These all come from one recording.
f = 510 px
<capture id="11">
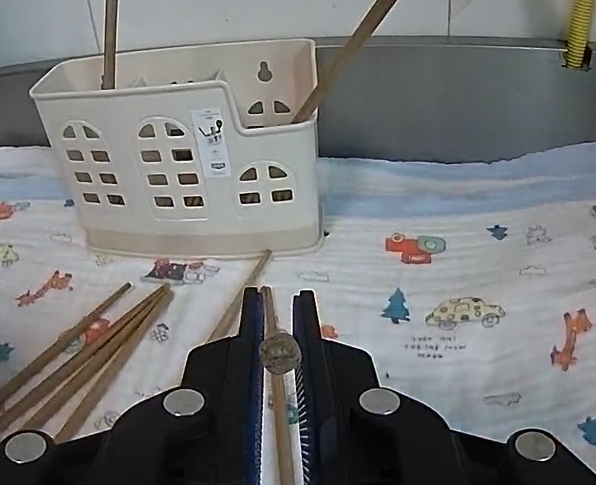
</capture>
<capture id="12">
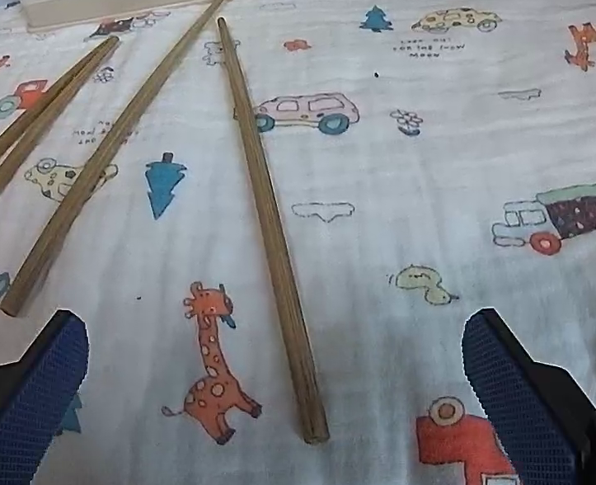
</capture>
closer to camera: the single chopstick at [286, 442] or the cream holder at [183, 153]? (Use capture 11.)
The single chopstick
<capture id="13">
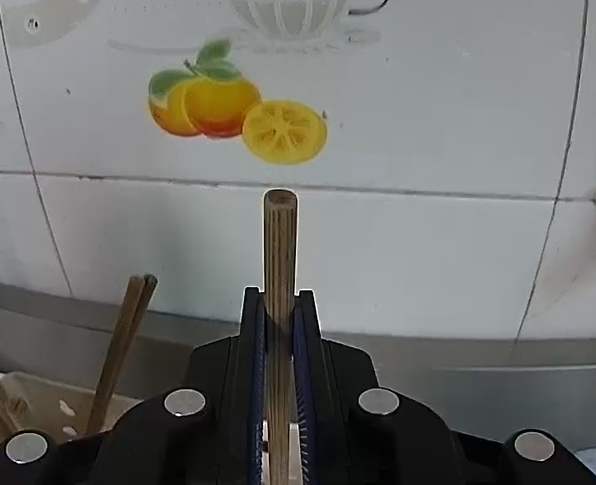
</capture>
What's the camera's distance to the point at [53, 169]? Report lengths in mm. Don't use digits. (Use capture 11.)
Four hundred sixty-nine millimetres
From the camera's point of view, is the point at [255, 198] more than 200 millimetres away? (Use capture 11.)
Yes
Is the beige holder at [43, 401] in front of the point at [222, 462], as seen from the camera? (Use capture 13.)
No
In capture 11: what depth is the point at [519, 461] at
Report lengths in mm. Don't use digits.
Seventy millimetres
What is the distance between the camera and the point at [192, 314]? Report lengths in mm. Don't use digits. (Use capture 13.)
Three hundred fifty-seven millimetres
